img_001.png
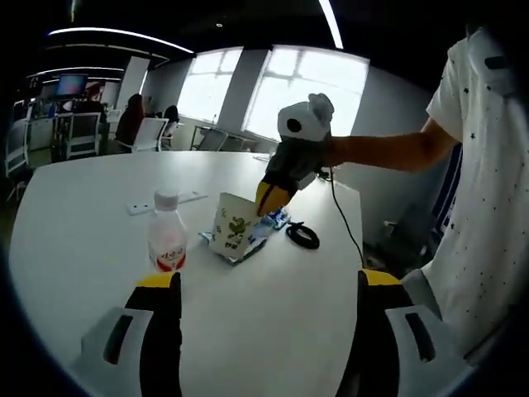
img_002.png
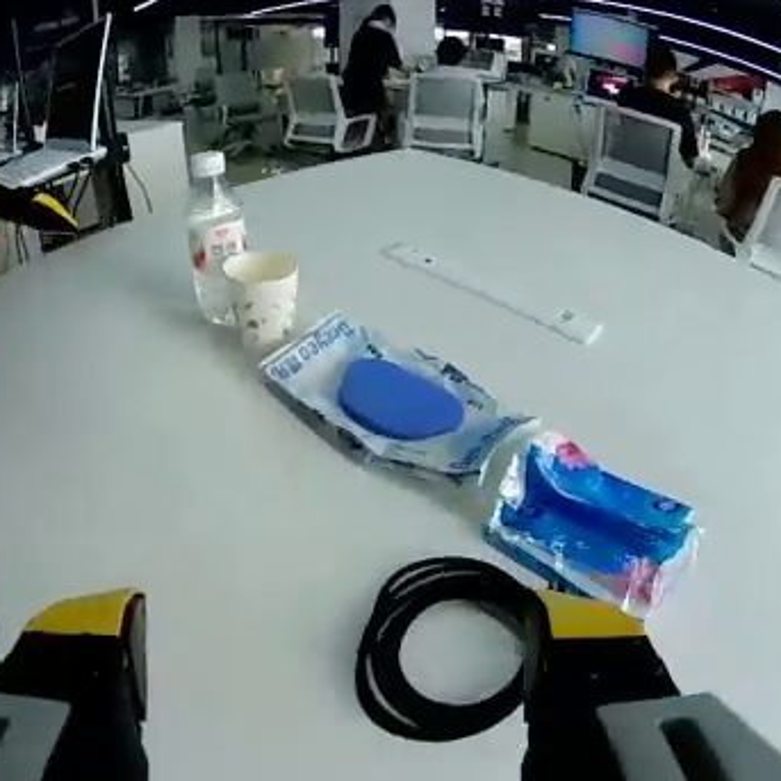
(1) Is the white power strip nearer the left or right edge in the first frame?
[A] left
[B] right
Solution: [A]
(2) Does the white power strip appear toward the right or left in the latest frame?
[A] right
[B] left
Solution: [A]
